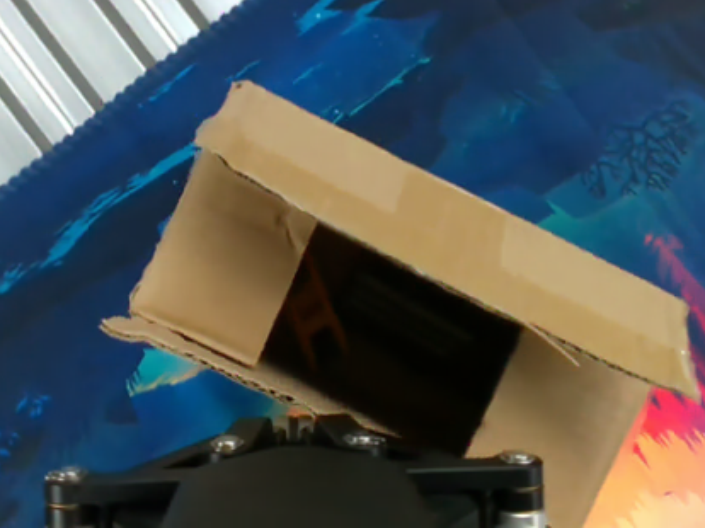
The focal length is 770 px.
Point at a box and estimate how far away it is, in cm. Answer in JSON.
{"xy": [348, 283], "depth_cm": 43.5}
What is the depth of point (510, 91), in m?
0.462
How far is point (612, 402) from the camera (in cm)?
31.5
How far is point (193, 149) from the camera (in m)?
0.459
